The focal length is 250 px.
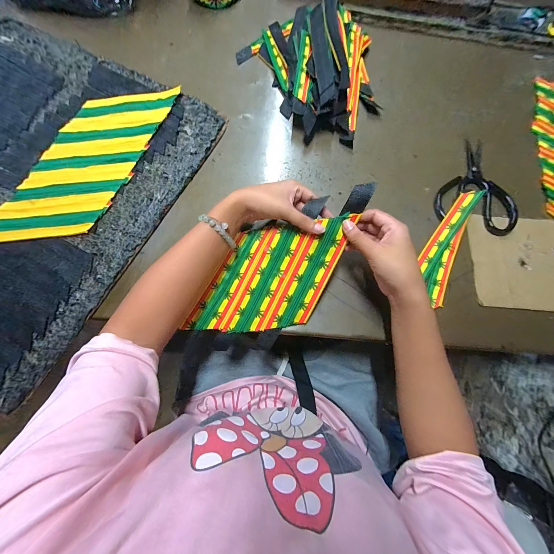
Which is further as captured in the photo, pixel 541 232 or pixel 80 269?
pixel 541 232

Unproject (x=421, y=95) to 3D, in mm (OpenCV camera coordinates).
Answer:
(291, -366, 502)

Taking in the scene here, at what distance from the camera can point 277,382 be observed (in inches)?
18.53

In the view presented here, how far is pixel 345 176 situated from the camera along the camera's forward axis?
0.444m

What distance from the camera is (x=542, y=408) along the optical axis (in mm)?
419

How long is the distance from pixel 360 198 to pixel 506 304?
29.5 centimetres

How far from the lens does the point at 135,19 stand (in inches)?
21.01

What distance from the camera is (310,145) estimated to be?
1.501 feet

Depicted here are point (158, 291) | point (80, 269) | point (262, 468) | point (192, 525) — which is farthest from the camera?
point (80, 269)

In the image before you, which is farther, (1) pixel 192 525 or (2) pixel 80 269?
(2) pixel 80 269

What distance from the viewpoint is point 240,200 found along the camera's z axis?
1.036 ft

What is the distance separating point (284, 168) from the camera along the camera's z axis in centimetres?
44.4

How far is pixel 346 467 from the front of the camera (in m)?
0.264

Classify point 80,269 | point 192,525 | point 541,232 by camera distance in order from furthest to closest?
1. point 541,232
2. point 80,269
3. point 192,525

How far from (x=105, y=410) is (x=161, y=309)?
0.359ft

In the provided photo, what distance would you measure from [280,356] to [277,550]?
13.21 inches

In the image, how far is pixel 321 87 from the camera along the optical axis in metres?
0.414

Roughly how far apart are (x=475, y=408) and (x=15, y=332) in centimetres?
85.5

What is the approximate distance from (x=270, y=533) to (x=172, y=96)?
609 millimetres

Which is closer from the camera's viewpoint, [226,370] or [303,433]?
[303,433]

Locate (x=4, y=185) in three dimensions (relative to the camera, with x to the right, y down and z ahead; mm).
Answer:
(-453, -152, 411)

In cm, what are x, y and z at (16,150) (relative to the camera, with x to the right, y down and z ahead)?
(-44.7, -21.7, 42.5)

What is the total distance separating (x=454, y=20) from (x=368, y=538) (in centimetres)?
86.3
